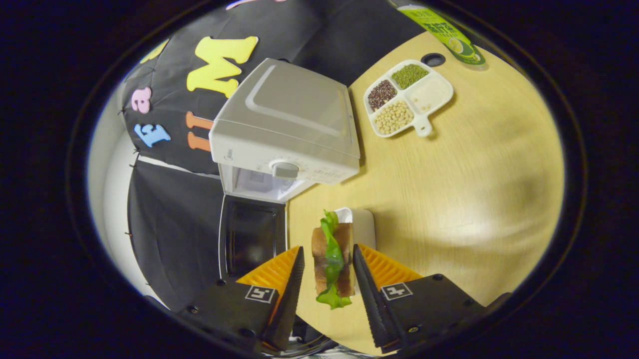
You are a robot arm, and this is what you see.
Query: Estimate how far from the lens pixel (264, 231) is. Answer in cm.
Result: 49.8 cm
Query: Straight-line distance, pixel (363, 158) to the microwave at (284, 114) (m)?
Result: 0.161 m
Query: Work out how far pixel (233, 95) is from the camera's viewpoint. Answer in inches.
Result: 7.3 in
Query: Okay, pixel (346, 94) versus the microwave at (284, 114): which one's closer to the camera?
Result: the microwave at (284, 114)
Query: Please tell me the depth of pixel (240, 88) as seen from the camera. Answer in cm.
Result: 19.5 cm
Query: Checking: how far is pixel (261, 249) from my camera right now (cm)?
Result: 46.4 cm
